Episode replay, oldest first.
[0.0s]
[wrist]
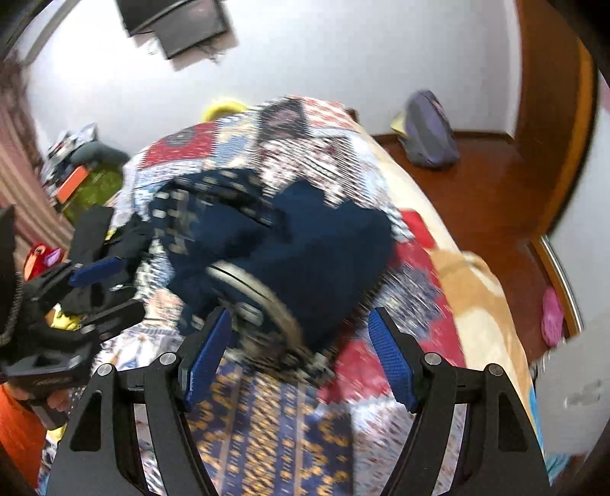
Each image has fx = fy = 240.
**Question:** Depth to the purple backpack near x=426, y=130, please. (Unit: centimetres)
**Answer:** 102.6

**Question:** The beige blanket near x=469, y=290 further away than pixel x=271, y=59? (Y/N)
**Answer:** N

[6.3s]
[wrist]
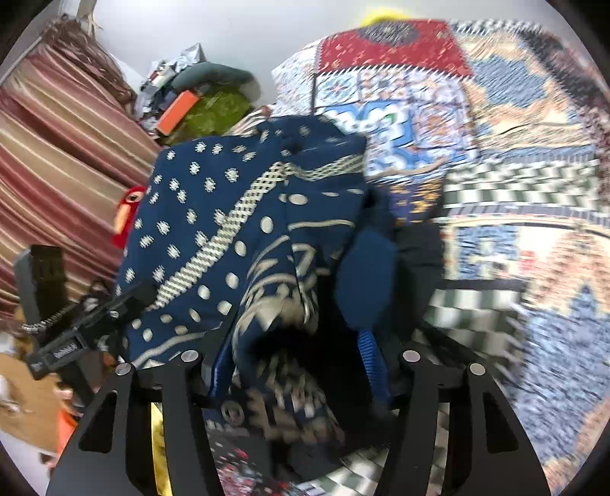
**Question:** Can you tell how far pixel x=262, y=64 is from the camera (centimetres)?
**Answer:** 104.7

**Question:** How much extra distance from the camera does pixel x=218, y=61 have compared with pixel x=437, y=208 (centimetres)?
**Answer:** 90.1

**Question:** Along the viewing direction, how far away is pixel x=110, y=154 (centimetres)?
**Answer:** 109.5

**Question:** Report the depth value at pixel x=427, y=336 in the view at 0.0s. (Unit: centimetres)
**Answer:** 20.5

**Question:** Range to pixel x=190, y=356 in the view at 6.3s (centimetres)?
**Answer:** 7.1

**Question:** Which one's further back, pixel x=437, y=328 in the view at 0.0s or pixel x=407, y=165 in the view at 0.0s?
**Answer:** pixel x=407, y=165 in the view at 0.0s

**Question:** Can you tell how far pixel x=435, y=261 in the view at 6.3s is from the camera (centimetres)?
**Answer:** 14.2

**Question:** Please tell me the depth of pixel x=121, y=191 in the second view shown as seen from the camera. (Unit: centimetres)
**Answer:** 119.5

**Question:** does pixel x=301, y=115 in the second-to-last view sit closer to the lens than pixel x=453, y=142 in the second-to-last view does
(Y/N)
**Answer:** Y

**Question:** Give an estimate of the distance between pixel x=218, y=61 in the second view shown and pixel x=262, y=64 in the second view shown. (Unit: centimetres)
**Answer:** 31.2

